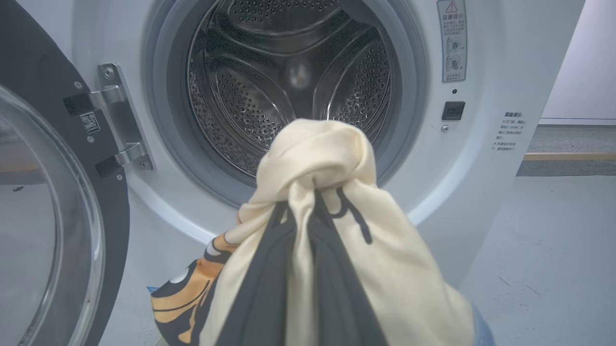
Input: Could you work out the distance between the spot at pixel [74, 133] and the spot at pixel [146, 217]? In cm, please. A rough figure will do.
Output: about 17 cm
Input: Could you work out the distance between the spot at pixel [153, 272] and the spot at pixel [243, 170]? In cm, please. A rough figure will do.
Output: about 25 cm
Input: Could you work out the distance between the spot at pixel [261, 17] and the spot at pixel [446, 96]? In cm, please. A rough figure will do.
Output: about 47 cm
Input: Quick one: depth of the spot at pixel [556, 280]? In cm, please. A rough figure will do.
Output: about 57 cm
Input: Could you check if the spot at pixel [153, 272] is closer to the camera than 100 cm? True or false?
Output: true
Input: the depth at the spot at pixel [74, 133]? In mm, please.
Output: about 220 mm
